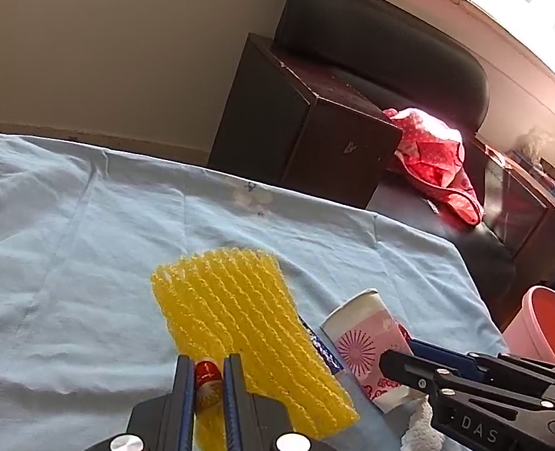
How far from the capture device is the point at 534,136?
5.757 ft

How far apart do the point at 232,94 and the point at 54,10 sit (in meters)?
0.63

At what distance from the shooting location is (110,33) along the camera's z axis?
1.09m

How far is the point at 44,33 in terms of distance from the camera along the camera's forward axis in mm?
1016

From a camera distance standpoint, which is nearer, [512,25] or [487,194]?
[487,194]

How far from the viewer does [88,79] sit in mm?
1161

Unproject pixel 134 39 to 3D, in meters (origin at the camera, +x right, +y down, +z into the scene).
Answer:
(-0.418, -0.591, 1.122)

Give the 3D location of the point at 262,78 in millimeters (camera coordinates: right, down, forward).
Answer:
(-26, -356, 945)

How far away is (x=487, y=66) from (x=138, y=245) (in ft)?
5.53

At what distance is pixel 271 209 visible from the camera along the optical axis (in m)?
0.40

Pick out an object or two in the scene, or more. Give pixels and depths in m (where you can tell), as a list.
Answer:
- red cloth (439, 161): 1.083 m
- dark wooden cabinet (307, 128): 0.663 m
- light blue cloth (16, 293): 0.211 m
- yellow foam net (251, 330)

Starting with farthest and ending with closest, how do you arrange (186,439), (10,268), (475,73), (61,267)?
(475,73) > (61,267) > (10,268) > (186,439)

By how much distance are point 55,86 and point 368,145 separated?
3.362 feet

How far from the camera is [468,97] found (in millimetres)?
1280

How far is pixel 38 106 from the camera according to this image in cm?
116.4

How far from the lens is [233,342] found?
131 millimetres

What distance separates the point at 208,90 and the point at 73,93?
0.45 meters

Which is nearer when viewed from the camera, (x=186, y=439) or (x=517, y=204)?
(x=186, y=439)
